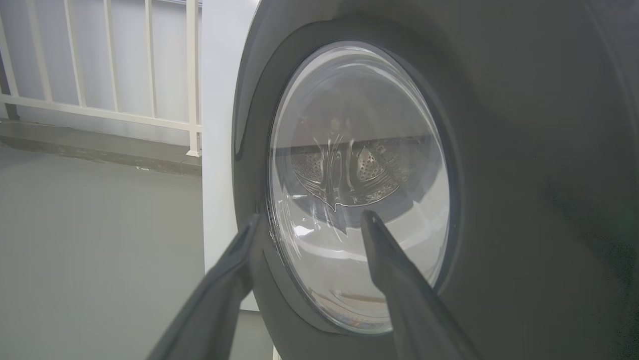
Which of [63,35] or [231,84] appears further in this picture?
[63,35]

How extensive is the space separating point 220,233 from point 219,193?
0.295ft

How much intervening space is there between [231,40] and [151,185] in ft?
3.05

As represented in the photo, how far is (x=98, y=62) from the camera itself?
1.01 meters

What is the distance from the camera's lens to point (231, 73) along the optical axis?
0.37 meters

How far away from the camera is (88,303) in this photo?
0.55m

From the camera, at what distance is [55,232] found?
2.366 ft

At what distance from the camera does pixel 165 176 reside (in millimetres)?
1135

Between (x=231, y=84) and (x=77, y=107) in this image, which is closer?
(x=231, y=84)

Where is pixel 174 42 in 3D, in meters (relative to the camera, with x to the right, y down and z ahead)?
(-0.612, -0.576, 1.004)

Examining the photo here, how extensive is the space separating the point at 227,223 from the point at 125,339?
0.33 m

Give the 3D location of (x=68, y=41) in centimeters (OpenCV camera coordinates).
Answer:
(-105.6, -58.0, 95.8)

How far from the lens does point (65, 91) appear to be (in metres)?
1.05

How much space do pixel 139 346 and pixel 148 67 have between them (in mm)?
1061

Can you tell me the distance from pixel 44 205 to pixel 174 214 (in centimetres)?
43.2

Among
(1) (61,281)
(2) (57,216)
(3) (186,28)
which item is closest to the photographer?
(1) (61,281)

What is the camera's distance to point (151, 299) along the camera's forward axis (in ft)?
1.95

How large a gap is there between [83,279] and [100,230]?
0.21 m

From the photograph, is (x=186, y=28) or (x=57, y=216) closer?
(x=57, y=216)

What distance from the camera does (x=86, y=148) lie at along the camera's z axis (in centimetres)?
109.1

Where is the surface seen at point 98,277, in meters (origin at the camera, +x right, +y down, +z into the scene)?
(-0.568, 0.252, 0.616)

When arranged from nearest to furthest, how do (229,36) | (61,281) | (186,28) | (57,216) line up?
(229,36) < (61,281) < (57,216) < (186,28)

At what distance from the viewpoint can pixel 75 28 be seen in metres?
0.94
